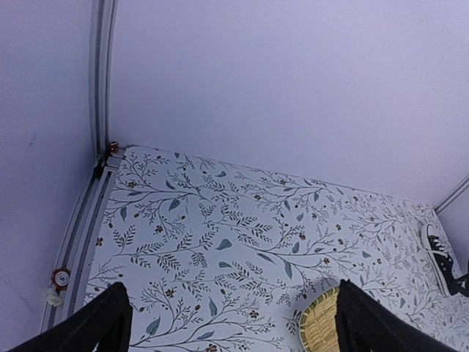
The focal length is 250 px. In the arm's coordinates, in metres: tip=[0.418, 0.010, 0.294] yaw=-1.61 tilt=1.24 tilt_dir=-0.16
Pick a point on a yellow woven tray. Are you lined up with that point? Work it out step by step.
Yellow woven tray: pixel (318, 333)
Spot straight below the gripper: (169, 344)
Error right in the picture: about 0.245 m
Error up in the picture: about 0.019 m
Picture right, in the arm's axes = (cos(yaw), sin(yaw)) = (cos(-1.61), sin(-1.61)) = (-0.039, -0.999)
Picture up, in the arm's axes = (-sin(yaw), cos(yaw)) = (0.999, -0.039)
Move = error right * picture right + error up * picture up = 0.245 * (-0.039, -0.999) + 0.019 * (0.999, -0.039) = (0.009, -0.245) m
New position = tip + move = (0.418, 0.010) + (0.009, -0.245) = (0.427, -0.235) m
Length of the move = sqrt(0.009^2 + (-0.245)^2) = 0.245 m
Lined up (within 0.02 m)? 0.245 >= 0.02, so no
